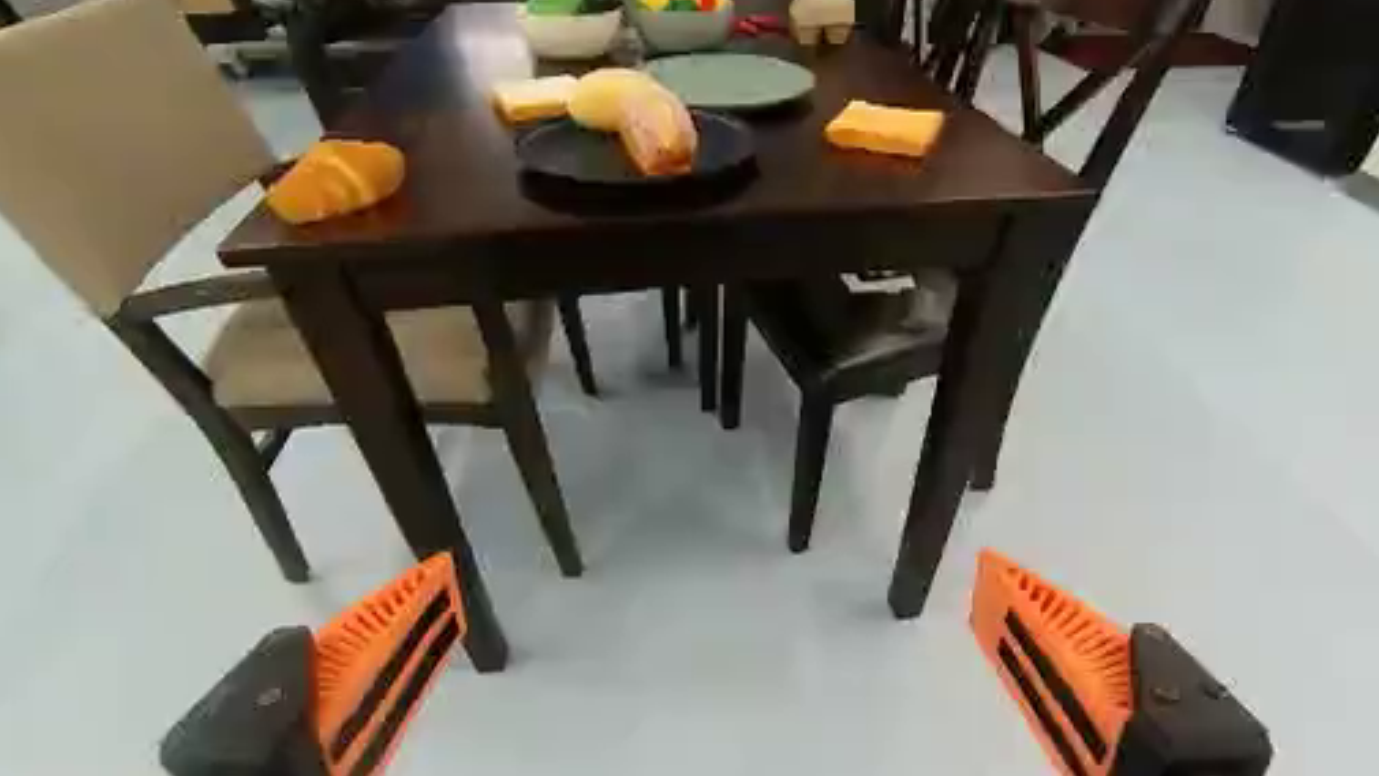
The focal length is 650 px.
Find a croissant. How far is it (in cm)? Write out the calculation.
Pixel: (339, 181)
Edges: (266, 192), (406, 164)
Apparent size = √((406 - 266)² + (192 - 164)²) = 143 px
Actual size ≈ 12.2 cm
Depth = focal length · actual size / apparent size = 650 · 12.2 / 143 = 55.5 cm
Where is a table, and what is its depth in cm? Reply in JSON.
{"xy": [501, 258], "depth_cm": 58.8}
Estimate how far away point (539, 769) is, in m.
0.945
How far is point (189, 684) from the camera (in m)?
1.022
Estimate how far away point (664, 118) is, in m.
0.622
